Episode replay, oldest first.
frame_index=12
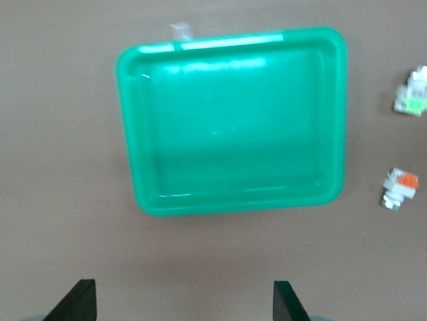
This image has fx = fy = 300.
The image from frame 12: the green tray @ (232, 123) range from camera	48.8 centimetres
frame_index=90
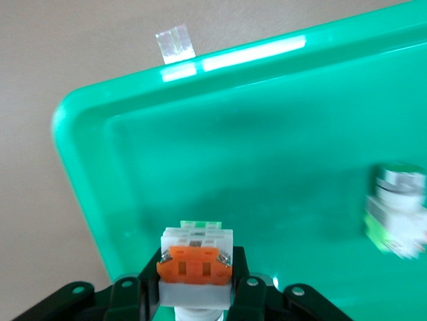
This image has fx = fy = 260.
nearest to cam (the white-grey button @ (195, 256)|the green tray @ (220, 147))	The white-grey button
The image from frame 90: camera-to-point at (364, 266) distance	23.4 centimetres
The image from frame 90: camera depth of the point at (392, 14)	15.5 centimetres
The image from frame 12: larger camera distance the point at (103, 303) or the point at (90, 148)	The point at (103, 303)
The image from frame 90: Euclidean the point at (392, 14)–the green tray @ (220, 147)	13.9 centimetres
